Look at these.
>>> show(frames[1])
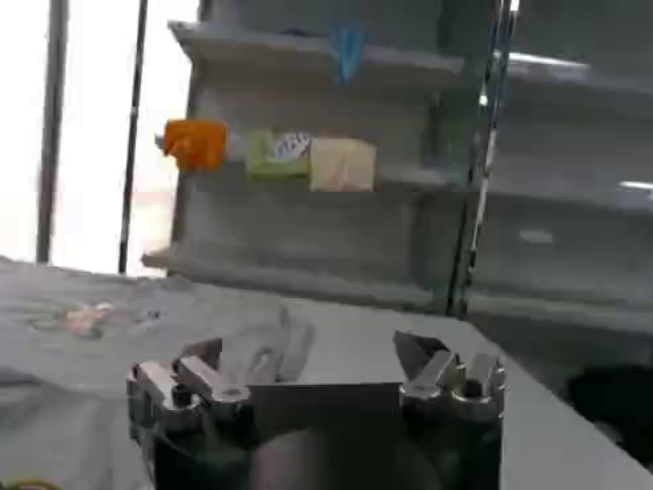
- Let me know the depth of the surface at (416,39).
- 1.66 m from the camera.
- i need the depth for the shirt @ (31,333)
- The shirt @ (31,333) sits about 0.44 m away.
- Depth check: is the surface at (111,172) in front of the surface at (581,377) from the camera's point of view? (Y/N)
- N
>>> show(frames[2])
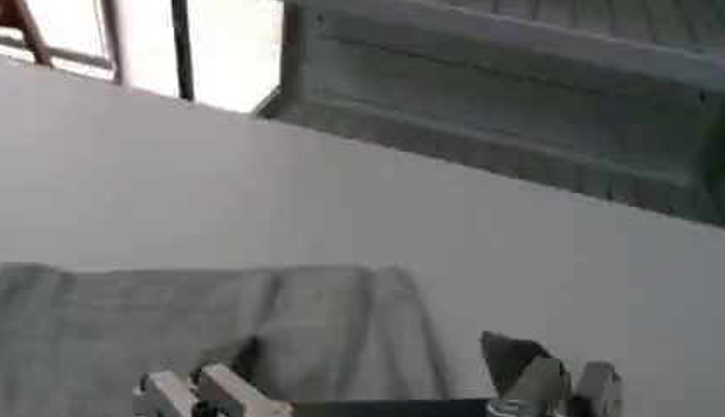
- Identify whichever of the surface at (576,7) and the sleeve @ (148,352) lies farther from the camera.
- I think the surface at (576,7).
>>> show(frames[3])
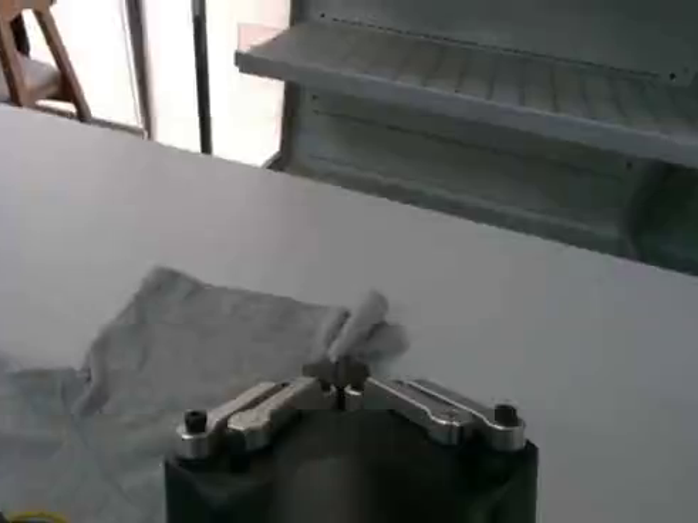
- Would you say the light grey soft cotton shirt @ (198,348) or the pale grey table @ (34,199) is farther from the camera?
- the pale grey table
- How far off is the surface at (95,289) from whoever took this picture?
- 0.26 m from the camera.
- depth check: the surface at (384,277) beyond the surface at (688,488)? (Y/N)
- Y
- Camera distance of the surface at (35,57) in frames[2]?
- 1.58 m or so.
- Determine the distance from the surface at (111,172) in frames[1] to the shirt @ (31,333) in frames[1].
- About 1.63 m apart.
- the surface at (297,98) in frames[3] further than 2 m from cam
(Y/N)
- N
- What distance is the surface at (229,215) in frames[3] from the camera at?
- It's roughly 0.33 m from the lens.
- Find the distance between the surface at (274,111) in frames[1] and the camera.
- I'd estimate 1.67 m.
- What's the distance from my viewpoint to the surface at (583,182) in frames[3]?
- Somewhere near 1.18 m.
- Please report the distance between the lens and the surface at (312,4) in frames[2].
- About 0.87 m.
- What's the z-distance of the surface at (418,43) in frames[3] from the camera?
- Roughly 1.07 m from the viewpoint.
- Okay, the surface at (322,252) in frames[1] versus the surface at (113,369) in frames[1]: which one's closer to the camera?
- The closer one is the surface at (113,369) in frames[1].
